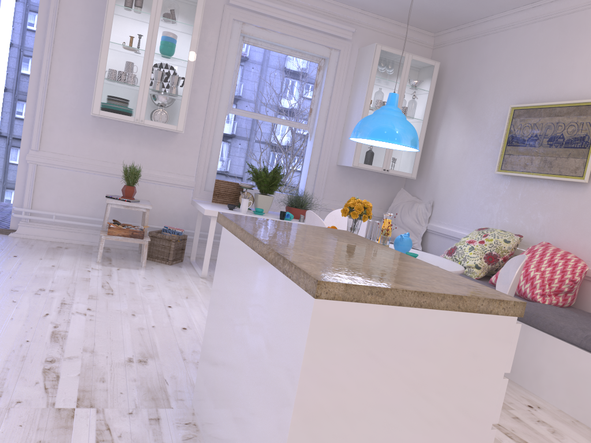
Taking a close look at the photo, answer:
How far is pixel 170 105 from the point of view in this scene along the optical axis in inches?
186

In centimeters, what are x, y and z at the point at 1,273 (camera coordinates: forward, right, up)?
(358, -206, -37)

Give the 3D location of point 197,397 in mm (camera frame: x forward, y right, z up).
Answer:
(2168, -414, -747)

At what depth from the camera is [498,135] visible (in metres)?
4.83

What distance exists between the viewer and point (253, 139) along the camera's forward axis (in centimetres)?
887

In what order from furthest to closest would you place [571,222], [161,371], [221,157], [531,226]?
[221,157], [531,226], [571,222], [161,371]

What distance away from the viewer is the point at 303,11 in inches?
214

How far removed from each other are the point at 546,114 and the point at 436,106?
169cm

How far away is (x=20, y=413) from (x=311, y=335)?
1.36m

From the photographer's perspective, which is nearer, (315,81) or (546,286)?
(546,286)

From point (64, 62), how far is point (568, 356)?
4.70m

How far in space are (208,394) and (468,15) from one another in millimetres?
4673

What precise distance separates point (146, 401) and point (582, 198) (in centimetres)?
344

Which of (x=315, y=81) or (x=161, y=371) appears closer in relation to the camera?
(x=161, y=371)

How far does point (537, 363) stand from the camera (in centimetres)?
319

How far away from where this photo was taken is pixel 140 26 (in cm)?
454

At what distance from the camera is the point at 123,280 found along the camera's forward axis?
3982mm

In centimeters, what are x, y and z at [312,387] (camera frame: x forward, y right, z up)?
(125, 4, -41)

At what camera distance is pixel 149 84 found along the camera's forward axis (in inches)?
183

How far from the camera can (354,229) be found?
3.89 meters

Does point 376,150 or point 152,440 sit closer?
point 152,440

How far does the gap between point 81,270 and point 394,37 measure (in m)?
4.16

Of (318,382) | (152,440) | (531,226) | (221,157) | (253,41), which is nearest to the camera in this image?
(318,382)
